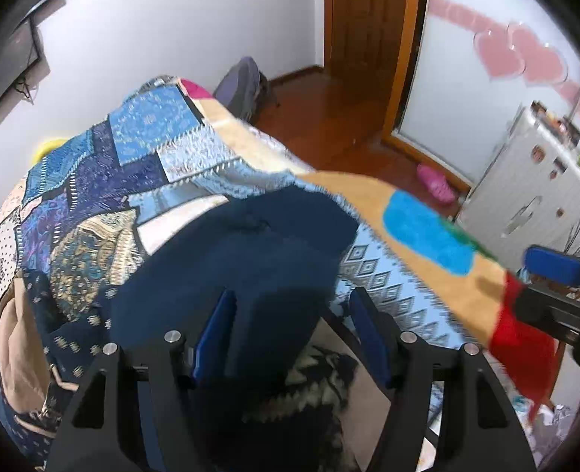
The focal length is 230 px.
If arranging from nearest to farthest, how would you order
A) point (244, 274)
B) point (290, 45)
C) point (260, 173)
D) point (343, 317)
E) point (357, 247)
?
point (244, 274) < point (343, 317) < point (357, 247) < point (260, 173) < point (290, 45)

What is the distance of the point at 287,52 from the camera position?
54.20 inches

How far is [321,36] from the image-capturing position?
1.378 m

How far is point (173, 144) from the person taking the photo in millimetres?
385

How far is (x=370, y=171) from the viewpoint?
102.4 cm

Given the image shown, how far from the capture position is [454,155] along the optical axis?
0.852 meters

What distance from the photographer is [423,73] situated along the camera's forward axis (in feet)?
2.267

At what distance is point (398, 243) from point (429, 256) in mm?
34

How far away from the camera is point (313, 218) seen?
6.58 inches

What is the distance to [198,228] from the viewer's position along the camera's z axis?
0.485ft

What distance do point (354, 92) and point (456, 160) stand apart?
1022mm

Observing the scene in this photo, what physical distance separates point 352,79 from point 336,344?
202.1 centimetres

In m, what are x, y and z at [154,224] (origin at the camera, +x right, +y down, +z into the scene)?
(-0.122, -0.010, 0.181)

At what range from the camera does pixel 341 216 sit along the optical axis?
0.178 meters

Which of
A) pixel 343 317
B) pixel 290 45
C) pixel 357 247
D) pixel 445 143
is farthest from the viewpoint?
pixel 290 45

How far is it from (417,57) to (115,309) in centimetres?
118.7

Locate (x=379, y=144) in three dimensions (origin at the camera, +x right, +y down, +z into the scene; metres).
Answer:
(0.493, -0.501, 1.128)

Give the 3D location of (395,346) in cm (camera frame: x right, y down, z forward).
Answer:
(3.8, 4.0, 7.0)

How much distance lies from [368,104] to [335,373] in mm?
1701

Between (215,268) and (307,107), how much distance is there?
150.8cm

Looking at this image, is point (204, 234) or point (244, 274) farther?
point (204, 234)

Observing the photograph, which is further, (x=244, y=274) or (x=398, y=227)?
(x=398, y=227)

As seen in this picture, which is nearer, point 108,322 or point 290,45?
point 108,322
